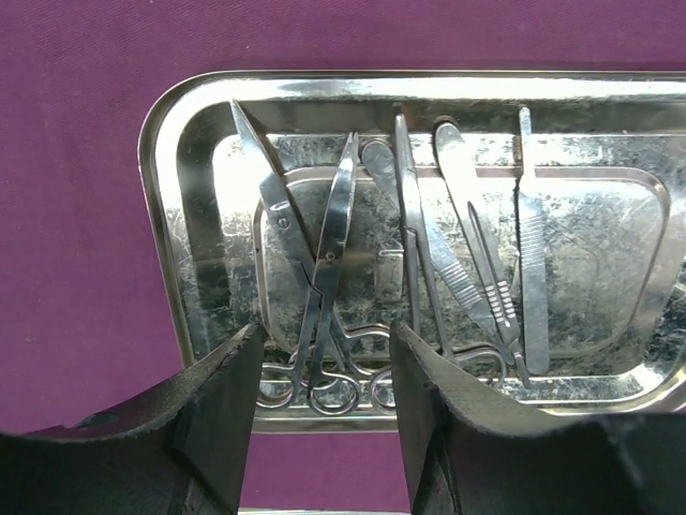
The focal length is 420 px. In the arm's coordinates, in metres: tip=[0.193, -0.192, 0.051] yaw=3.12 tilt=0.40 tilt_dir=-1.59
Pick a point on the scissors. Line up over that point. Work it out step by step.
Scissors: pixel (321, 251)
Where the gripper would land: (330, 283)
Offset right in the picture ~ -0.003 m
Offset up in the picture ~ 0.015 m
Picture right, in the arm's axes = (cos(yaw), sin(yaw)) = (cos(3.12), sin(3.12)) = (-1.000, 0.022)
Picture up, in the arm's axes = (-sin(yaw), cos(yaw)) = (-0.022, -1.000)
Move = offset right * picture right + offset up * picture up = -0.003 * (-1.000, 0.022) + 0.015 * (-0.022, -1.000) = (0.003, -0.015) m
Goal = tip + move = (0.193, -0.192) + (0.003, -0.015) = (0.196, -0.207) m
Length of the move = sqrt(0.003**2 + (-0.015)**2) = 0.015 m
Lined up before the move (within 0.02 m)? 0.015 < 0.02, so yes
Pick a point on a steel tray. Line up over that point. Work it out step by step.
Steel tray: pixel (161, 205)
Where the gripper would land: (330, 283)
Offset right in the picture ~ -0.067 m
Offset up in the picture ~ 0.035 m
Picture right, in the arm's axes = (cos(yaw), sin(yaw)) = (cos(3.12), sin(3.12)) = (-1.000, 0.022)
Picture up, in the arm's axes = (-sin(yaw), cos(yaw)) = (-0.022, -1.000)
Move = offset right * picture right + offset up * picture up = -0.067 * (-1.000, 0.022) + 0.035 * (-0.022, -1.000) = (0.066, -0.036) m
Goal = tip + move = (0.193, -0.192) + (0.066, -0.036) = (0.259, -0.228) m
Length of the move = sqrt(0.066**2 + (-0.036)**2) = 0.075 m
Lined up before the move (within 0.02 m)? 0.075 >= 0.02, so no
